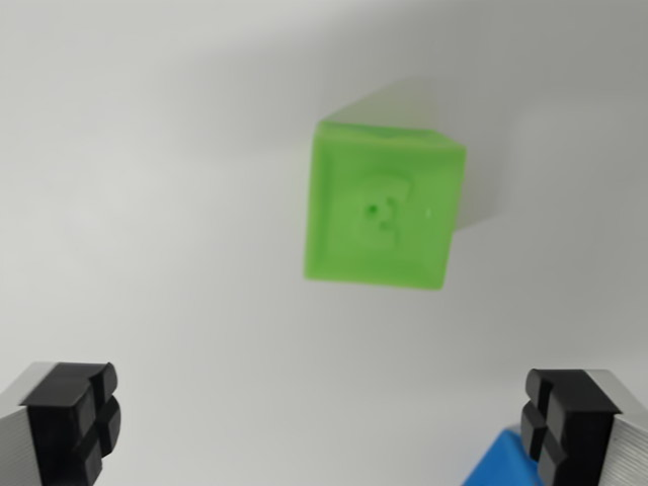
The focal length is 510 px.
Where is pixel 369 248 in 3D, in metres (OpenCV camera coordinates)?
(0.014, 0.001, 0.192)

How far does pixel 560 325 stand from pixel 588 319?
0.014 metres

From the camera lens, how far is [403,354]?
0.261m

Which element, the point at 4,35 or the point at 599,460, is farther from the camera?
the point at 4,35

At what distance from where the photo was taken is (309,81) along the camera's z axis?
0.729 ft

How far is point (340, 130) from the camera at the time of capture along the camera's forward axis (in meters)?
0.202

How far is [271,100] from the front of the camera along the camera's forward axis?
8.85 inches

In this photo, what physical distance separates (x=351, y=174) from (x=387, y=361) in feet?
0.386

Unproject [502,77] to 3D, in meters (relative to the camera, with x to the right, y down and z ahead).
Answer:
(0.073, -0.072, 0.221)

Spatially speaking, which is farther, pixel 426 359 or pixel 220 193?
pixel 426 359

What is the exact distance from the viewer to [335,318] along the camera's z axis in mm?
255

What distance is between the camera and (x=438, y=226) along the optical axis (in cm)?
18.8

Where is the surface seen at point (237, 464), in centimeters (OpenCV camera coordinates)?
(-5.2, 12.0, 28.1)

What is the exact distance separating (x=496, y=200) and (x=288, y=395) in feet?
0.470

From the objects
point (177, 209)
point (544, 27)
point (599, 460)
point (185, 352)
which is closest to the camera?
point (599, 460)

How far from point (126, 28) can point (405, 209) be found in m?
0.140

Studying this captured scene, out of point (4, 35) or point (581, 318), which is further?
point (581, 318)

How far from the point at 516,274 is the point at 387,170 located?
4.06 inches

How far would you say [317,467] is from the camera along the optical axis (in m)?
0.282

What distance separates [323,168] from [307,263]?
0.120 ft

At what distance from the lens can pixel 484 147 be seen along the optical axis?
0.755 ft

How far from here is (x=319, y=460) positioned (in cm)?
28.0

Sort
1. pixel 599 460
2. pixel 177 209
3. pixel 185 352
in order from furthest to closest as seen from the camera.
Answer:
pixel 185 352
pixel 177 209
pixel 599 460
